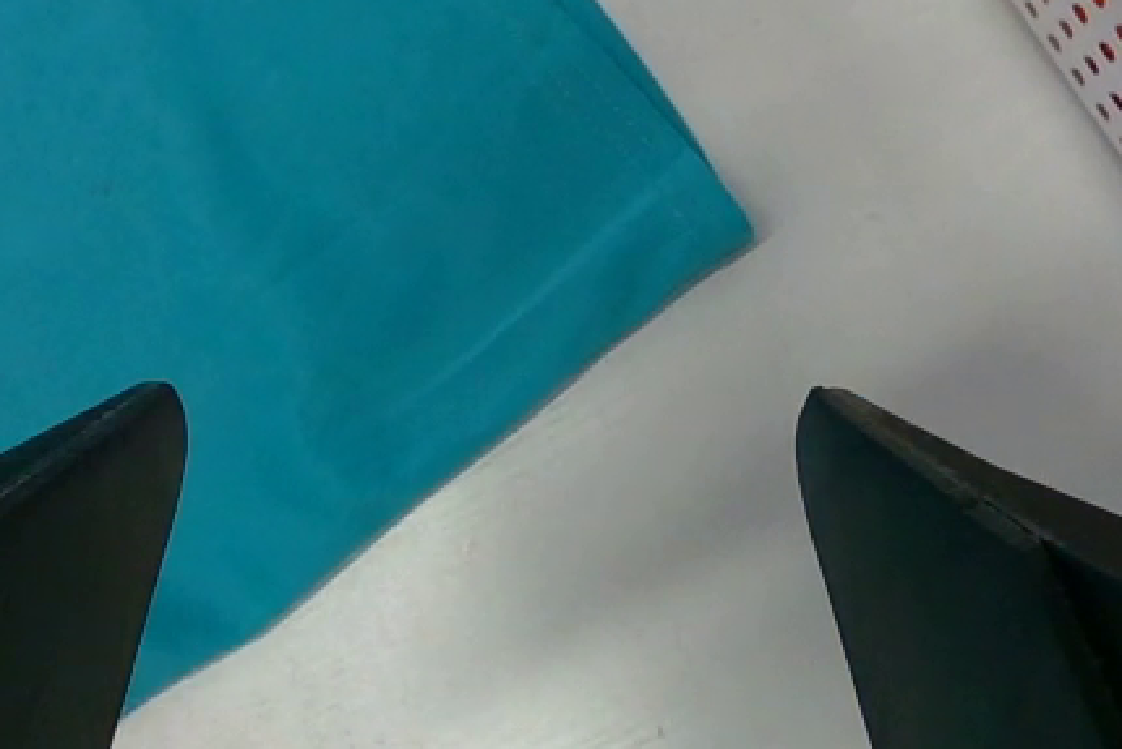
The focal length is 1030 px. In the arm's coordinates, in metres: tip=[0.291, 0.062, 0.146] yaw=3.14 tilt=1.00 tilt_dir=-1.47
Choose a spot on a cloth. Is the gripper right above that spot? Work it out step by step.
Cloth: at (110, 53)
Where the gripper would land: (559, 397)
Offset right in the picture: about -0.143 m
Offset up in the picture: about 0.109 m
Picture right, in the arm's axes = (cos(yaw), sin(yaw)) = (cos(3.14), sin(3.14)) = (-1.000, 0.002)
Picture up, in the arm's axes = (-sin(yaw), cos(yaw)) = (-0.002, -1.000)
Move = offset right * picture right + offset up * picture up = -0.143 * (-1.000, 0.002) + 0.109 * (-0.002, -1.000) = (0.143, -0.109) m
New position = tip + move = (0.291, 0.062) + (0.143, -0.109) = (0.434, -0.047) m
Distance to move = sqrt(0.143^2 + (-0.109)^2) = 0.180 m
Lined up (within 0.02 m)? 0.180 >= 0.02, so no
